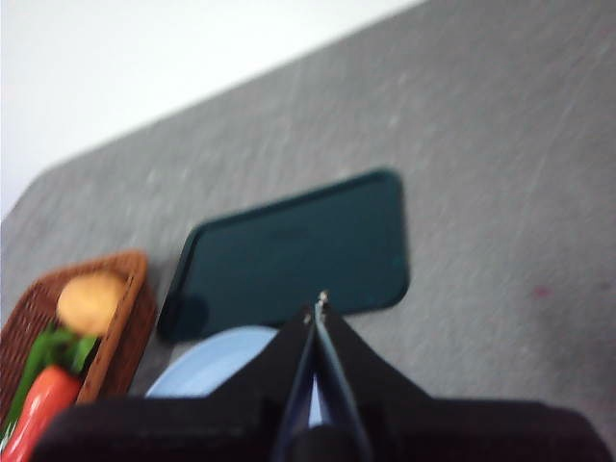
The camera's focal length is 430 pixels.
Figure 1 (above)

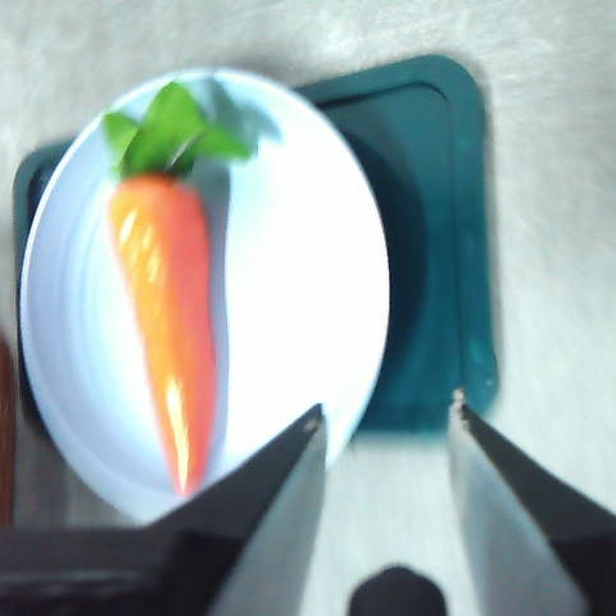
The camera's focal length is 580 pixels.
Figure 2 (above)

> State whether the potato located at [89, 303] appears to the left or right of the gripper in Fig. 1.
left
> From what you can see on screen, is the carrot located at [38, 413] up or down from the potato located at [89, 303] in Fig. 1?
down
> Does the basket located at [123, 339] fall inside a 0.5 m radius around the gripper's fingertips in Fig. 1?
yes
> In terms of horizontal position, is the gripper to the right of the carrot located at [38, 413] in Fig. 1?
yes
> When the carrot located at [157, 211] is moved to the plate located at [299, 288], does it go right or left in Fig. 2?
right
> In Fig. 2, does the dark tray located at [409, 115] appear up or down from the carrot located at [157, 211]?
up
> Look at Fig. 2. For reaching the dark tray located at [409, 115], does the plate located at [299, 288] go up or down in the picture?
up
